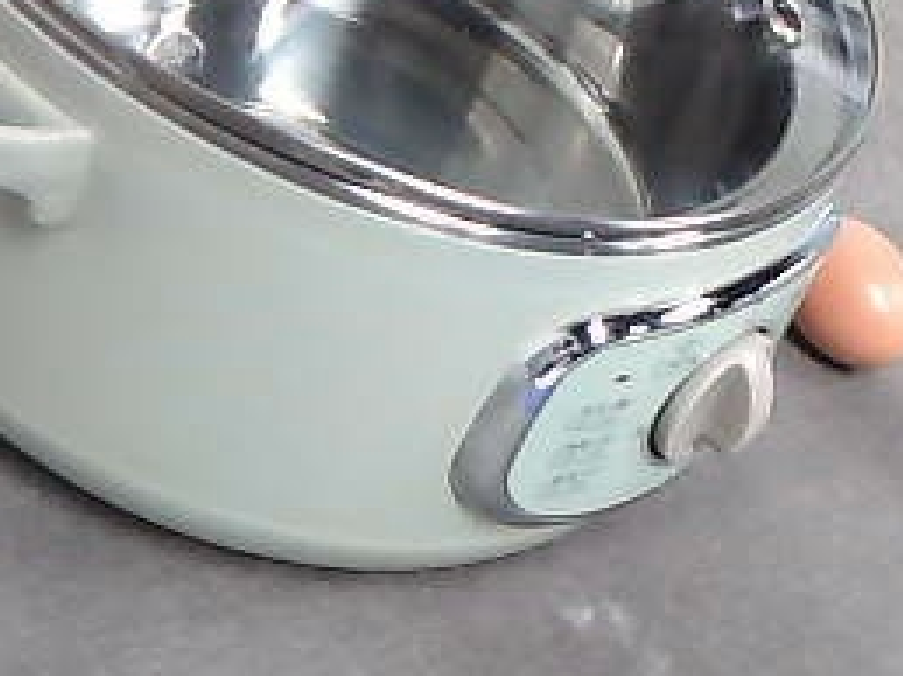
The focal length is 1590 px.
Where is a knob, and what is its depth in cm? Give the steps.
Position in the image: (722, 404)
Edges: (667, 459), (771, 355)
Size in the image = √((771 - 667)² + (459 - 355)²) = 147 px
Real size ≈ 3.6 cm
Depth = focal length × real size / size in the image = 1590 × 3.6 / 147 = 38.9 cm
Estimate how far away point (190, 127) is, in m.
0.30
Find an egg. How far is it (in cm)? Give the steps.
Position in the image: (862, 316)
Edges: (839, 363), (897, 247)
Size in the image = √((897 - 839)² + (363 - 247)²) = 130 px
Real size ≈ 4.5 cm
Depth = focal length × real size / size in the image = 1590 × 4.5 / 130 = 55.0 cm
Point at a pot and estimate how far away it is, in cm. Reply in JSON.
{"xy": [341, 78], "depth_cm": 49.0}
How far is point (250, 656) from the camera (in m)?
0.39
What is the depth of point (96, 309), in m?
0.33
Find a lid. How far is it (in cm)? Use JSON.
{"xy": [596, 43], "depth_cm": 48.3}
